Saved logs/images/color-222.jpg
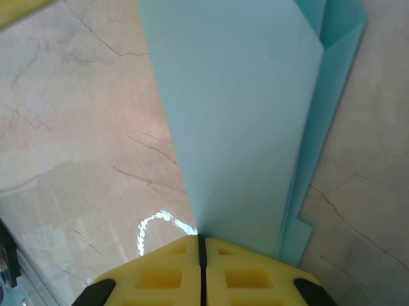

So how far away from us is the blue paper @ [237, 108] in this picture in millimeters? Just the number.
73
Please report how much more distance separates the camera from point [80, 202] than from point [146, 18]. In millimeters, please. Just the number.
68
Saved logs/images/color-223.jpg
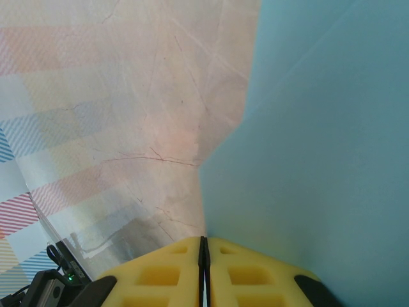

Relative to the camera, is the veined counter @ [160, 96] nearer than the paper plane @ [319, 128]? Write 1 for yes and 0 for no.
0
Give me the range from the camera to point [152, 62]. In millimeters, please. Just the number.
79
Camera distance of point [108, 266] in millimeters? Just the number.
238
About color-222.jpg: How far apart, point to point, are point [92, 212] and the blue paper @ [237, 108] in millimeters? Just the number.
113
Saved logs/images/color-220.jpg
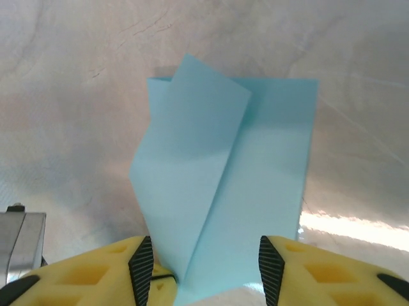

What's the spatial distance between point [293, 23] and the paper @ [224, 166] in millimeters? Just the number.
76
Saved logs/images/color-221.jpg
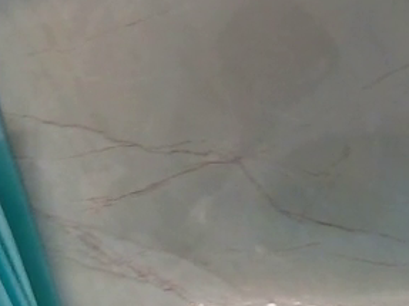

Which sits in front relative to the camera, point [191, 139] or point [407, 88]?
point [407, 88]
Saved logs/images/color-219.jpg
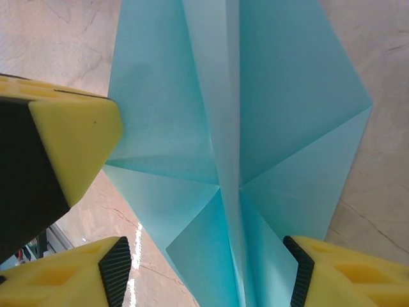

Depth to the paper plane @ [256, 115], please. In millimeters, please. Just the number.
101
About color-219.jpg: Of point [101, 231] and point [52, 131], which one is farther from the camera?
point [101, 231]
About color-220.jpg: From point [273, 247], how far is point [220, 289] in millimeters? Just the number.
114
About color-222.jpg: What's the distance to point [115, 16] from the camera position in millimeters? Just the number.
97
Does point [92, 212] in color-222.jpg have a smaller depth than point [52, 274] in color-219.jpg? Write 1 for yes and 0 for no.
0
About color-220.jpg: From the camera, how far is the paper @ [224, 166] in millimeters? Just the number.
140
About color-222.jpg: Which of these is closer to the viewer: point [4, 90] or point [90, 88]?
point [90, 88]
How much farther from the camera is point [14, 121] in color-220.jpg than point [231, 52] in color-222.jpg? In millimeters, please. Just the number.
220
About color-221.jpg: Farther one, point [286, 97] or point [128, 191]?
point [128, 191]
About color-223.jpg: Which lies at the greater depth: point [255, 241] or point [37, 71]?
point [37, 71]
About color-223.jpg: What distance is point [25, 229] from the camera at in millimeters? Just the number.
598
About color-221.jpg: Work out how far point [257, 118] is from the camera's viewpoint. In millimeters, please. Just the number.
116
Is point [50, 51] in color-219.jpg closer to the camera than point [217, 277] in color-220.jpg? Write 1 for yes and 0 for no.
0
